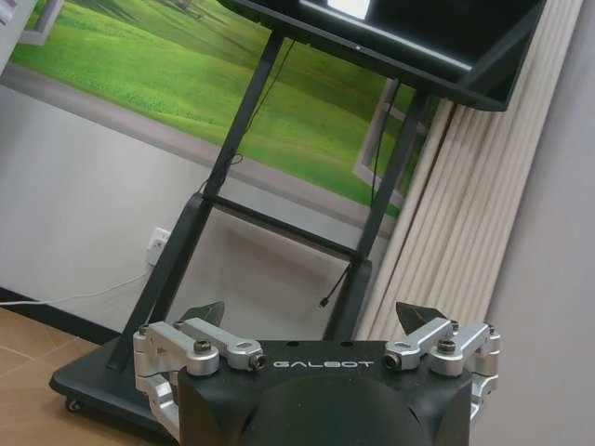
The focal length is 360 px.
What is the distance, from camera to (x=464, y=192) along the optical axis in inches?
46.49

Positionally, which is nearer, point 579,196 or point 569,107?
point 579,196

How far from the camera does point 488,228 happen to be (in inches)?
46.21

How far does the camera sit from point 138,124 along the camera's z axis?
49.53 inches

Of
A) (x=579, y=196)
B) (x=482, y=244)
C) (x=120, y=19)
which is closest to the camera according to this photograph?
(x=579, y=196)

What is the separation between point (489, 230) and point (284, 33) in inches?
35.62

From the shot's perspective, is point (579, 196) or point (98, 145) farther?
point (98, 145)

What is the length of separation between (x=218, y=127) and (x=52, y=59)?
62.0 centimetres

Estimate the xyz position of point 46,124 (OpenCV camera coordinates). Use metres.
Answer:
(-0.844, -0.349, 1.239)

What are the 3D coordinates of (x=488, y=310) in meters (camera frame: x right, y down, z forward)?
(0.644, 0.278, 1.188)

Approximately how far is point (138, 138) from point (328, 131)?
66.5 centimetres

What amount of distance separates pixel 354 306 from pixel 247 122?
0.661 metres

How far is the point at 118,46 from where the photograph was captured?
1.269 metres

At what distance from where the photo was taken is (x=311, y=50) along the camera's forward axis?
51.70 inches

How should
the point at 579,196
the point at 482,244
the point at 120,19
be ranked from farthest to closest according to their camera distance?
the point at 120,19, the point at 482,244, the point at 579,196

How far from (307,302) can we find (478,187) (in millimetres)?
685

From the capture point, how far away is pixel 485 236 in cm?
117.1

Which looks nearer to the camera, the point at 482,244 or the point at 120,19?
the point at 482,244

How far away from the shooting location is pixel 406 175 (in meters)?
1.294

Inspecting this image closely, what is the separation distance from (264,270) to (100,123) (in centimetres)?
76.2

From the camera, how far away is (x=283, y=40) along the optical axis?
1.195 m

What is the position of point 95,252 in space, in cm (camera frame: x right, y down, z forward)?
(-66.6, 8.8, 122.6)

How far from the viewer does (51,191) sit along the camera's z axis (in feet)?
4.031
